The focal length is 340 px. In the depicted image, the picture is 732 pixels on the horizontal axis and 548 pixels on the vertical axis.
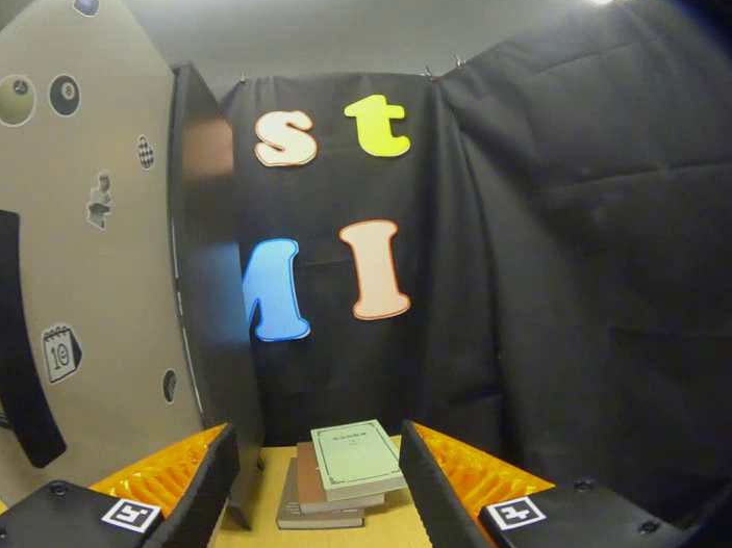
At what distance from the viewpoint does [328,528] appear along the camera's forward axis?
414 millimetres

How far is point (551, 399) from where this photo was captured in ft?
2.18

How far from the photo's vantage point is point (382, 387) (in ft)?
2.80

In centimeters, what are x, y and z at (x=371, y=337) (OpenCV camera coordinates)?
(1.6, 18.8, 85.7)

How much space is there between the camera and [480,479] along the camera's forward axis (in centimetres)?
8.7

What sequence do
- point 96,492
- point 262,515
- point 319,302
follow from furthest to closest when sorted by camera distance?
point 319,302 → point 262,515 → point 96,492

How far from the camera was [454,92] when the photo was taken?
0.91 m

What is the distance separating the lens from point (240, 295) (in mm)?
633

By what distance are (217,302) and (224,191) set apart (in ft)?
0.85

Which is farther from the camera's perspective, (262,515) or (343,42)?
(343,42)

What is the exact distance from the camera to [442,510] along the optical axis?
78mm

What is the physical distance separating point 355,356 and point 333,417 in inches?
8.03

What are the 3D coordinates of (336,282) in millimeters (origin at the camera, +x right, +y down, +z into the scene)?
(-74, 24, 854)

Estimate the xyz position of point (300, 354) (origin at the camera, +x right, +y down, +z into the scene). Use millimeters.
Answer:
(-164, 232, 811)

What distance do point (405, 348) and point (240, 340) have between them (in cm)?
46.2

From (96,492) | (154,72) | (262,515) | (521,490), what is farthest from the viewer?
(262,515)

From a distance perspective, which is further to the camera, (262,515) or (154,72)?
(262,515)

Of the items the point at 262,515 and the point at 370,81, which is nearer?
the point at 262,515

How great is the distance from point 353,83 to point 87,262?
107.3 centimetres

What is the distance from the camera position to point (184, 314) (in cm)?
35.8

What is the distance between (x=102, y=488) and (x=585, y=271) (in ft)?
2.68

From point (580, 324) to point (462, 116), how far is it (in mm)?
729

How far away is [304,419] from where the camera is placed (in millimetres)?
796
